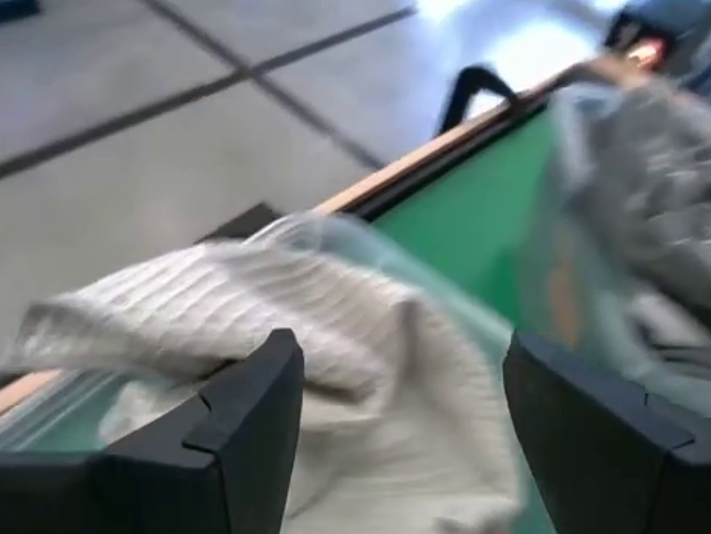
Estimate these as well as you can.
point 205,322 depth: 201 millimetres
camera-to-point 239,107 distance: 1896 millimetres
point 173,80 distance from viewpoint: 1946 millimetres
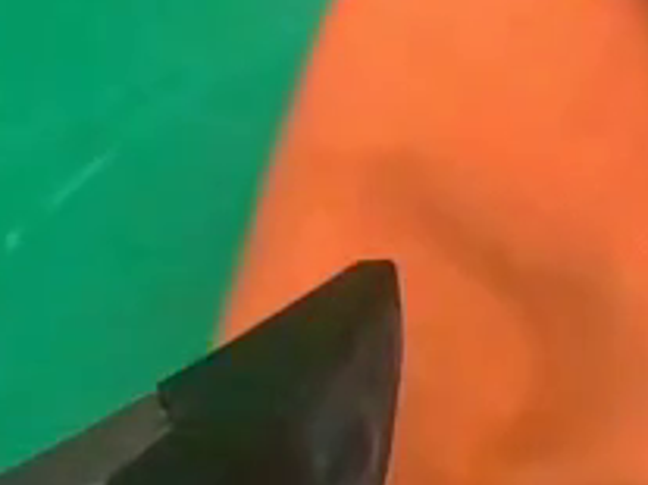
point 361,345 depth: 92 millimetres
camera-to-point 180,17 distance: 159 millimetres
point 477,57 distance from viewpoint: 138 millimetres
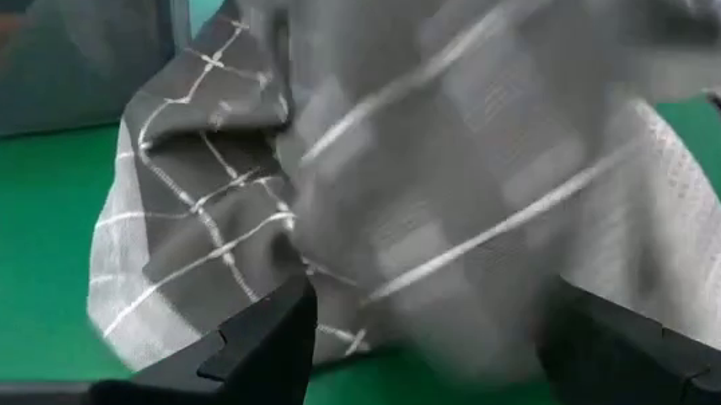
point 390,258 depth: 102 millimetres
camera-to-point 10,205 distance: 200 millimetres
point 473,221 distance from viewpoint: 91 millimetres
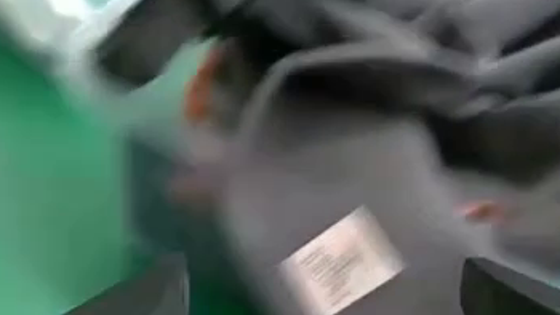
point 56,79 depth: 427 millimetres
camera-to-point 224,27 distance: 223 millimetres
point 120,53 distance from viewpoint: 197 millimetres
